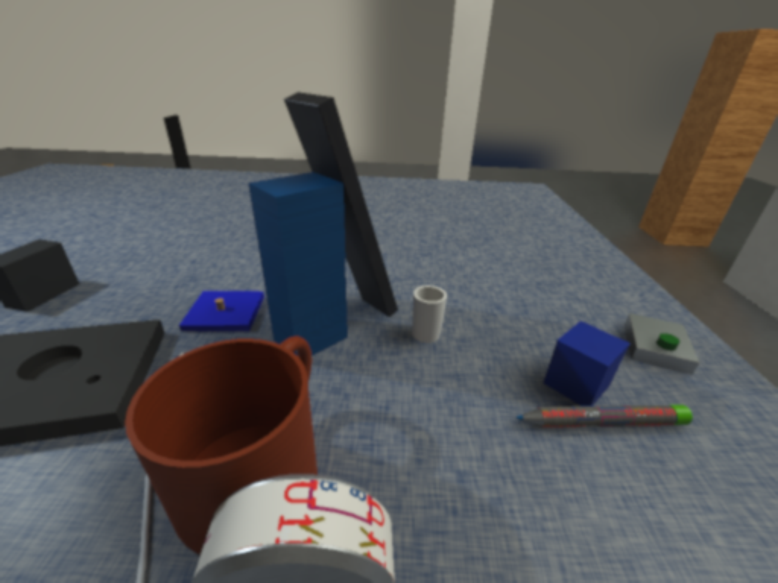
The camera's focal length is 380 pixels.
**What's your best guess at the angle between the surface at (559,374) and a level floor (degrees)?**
Approx. 90 deg

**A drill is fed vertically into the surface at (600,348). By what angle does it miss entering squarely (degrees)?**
Approx. 0 deg

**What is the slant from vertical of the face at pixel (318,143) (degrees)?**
Approx. 20 deg

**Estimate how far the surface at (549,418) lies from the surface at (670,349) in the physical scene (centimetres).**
Approx. 16.3 cm

